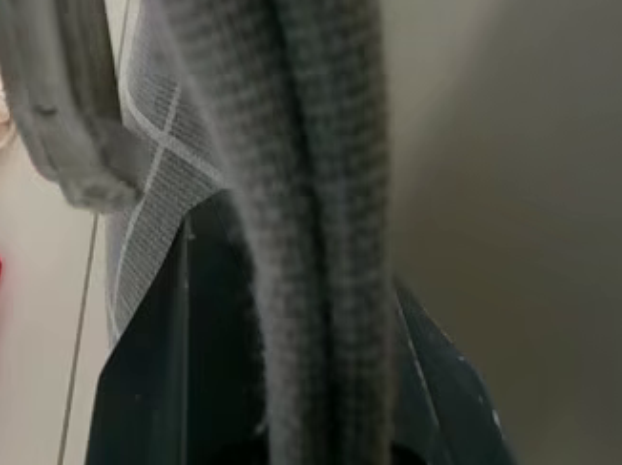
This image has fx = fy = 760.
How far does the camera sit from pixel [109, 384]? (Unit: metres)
~0.065m.
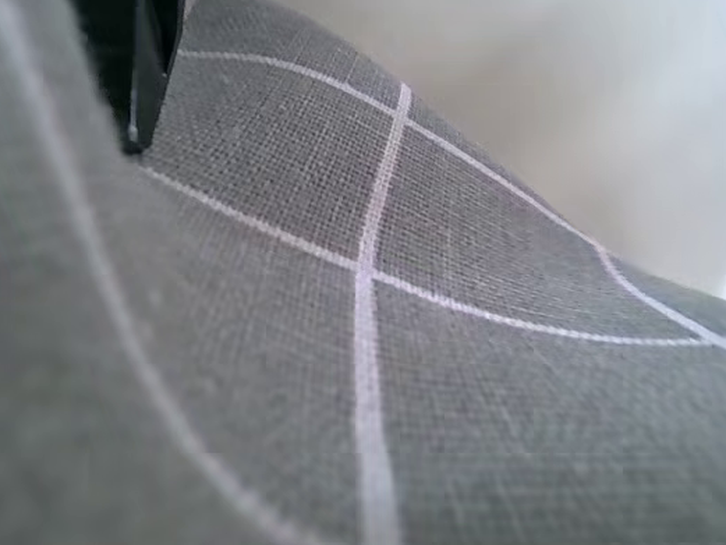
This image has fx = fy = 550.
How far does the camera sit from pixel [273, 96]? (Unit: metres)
~0.089m.
